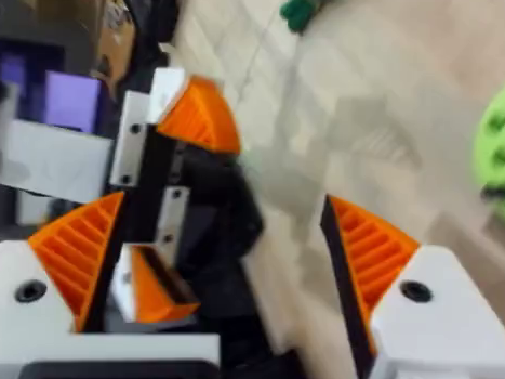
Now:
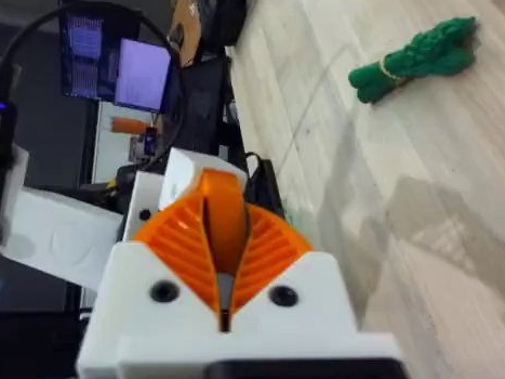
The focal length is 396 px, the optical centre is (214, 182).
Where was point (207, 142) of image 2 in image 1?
hidden
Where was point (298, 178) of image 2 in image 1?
[248, 123]
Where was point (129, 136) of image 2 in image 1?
hidden
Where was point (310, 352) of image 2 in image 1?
on the gripper
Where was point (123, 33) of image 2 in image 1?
[48, 65]
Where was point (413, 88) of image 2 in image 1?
[331, 10]
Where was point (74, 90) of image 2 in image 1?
out of view
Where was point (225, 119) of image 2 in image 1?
hidden
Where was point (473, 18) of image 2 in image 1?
out of view
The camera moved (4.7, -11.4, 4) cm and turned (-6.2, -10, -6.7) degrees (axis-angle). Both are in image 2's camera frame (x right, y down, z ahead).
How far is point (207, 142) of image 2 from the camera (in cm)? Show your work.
In image 1: hidden, so can't triangulate
Estimated depth ≈ 75.9 cm
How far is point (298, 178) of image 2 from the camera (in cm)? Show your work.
In image 1: (248, 123)
Lens distortion: small
Corrected for the turn = (248, 123) rotated by (6.2, 10, 6.7) degrees = (331, 84)
Disparity in y = 84 - 178 = -94 px
Pixels from centre = 84 - 182 = -98 px
Depth = (focal length · move down - pixels from centre · move ahead) / disparity = (396 · (-11.4) - (-98) · 4) / (-94) = (-4514.4 - (-392)) / (-94) = -4122.4 / (-94) = 43.9 cm
